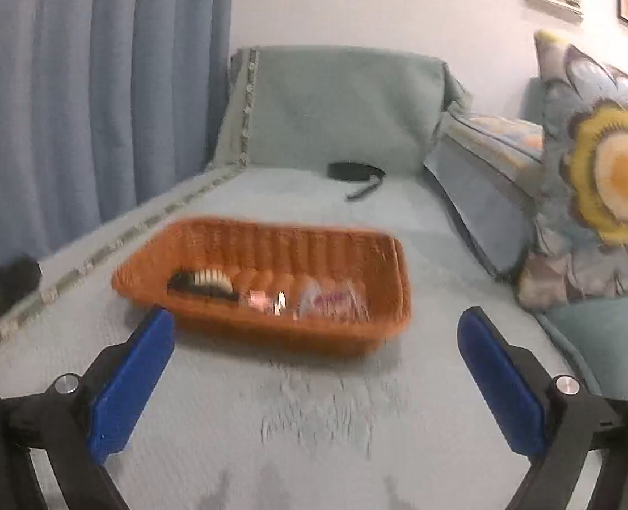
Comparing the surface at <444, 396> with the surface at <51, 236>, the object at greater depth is the surface at <51, 236>.
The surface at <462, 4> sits 1024 mm from the camera.
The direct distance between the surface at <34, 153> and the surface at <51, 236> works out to 186 mm.
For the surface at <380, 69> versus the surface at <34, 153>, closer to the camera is the surface at <34, 153>.
